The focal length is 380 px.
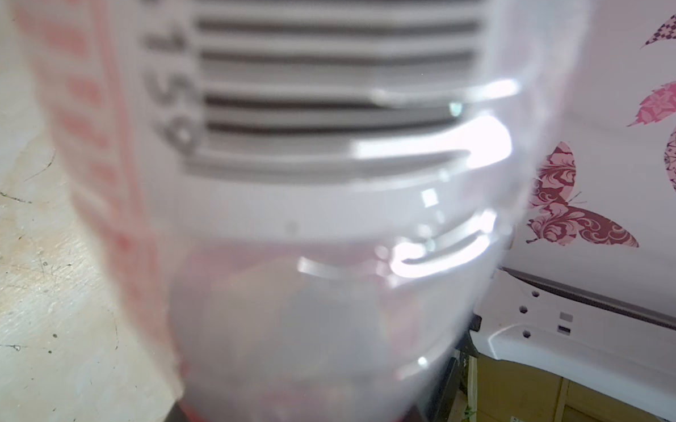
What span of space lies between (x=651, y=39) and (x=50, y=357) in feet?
2.142

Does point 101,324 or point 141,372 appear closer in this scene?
point 101,324

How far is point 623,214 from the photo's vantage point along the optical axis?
0.609 metres

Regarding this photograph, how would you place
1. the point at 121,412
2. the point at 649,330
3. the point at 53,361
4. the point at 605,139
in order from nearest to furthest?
the point at 53,361, the point at 121,412, the point at 649,330, the point at 605,139

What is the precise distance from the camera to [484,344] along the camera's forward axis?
36.9 centimetres

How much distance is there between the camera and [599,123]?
1.821 feet

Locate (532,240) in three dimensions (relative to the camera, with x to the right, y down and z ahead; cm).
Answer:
(32.2, 3.7, 71.1)

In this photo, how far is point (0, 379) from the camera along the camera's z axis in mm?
202

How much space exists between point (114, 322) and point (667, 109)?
633 mm

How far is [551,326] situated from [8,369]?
14.91 inches

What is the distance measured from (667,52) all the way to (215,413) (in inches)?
23.91

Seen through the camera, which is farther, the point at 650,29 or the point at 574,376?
the point at 650,29

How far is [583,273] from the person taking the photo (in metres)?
0.697

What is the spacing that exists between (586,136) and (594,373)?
14.03 inches

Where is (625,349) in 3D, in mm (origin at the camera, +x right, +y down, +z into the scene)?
(206, 90, 330)

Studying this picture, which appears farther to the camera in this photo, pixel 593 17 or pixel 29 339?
pixel 593 17

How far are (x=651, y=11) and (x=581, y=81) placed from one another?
10.0 centimetres

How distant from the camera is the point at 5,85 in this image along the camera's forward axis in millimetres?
168

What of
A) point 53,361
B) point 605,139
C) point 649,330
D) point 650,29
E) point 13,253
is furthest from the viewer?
point 605,139

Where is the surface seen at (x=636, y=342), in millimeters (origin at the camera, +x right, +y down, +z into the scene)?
(214, 85, 329)

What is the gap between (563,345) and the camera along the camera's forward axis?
341 mm

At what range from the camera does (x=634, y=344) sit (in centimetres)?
33.0

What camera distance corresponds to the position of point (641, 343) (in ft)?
1.079
